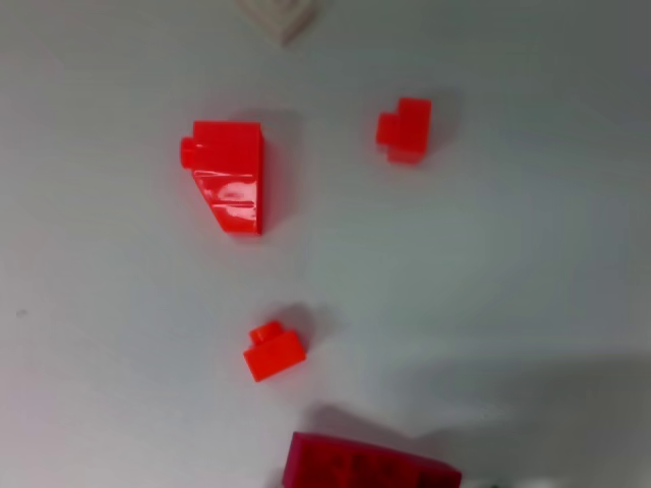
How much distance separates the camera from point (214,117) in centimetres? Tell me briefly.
19.0 cm, roughly.
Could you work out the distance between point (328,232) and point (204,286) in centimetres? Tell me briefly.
Approximately 4.1 cm.
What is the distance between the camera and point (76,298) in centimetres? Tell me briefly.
Around 18.5 cm.
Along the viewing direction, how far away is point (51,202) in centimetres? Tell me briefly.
About 18.6 cm.
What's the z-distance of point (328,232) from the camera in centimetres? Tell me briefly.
Looks like 18.8 cm.
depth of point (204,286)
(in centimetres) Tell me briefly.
I'd say 18.6 cm.
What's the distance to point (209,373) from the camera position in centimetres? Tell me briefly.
The camera is 18.4 cm from point (209,373).
